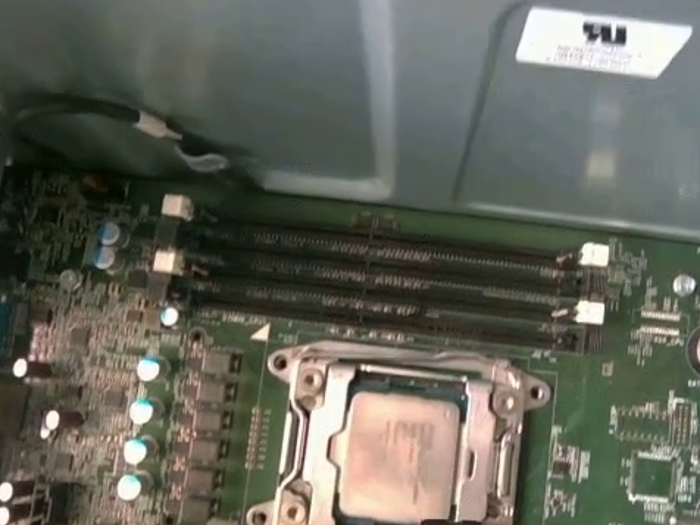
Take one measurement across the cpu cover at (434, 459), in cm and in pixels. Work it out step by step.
True span ≈ 8.2 cm
Opposite edges: (283, 444), (517, 468)
Span in the image = √((517 - 283)² + (468 - 444)²) = 235 px
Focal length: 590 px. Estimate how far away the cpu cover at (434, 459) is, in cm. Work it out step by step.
Depth = focal length · true span / span in the image = 590 · 8.2 / 235 = 20.6 cm
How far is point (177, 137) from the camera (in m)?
0.185
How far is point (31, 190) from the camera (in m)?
0.218
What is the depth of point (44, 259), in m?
0.215
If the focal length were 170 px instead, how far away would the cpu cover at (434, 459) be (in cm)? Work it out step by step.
Depth = focal length · true span / span in the image = 170 · 8.2 / 235 = 5.9 cm
